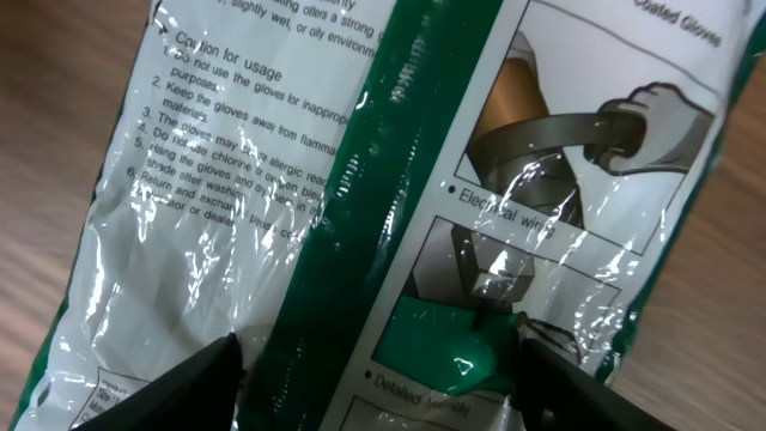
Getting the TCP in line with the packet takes 5 mm to the right and 45 mm up.
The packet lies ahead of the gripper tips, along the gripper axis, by 8 mm.
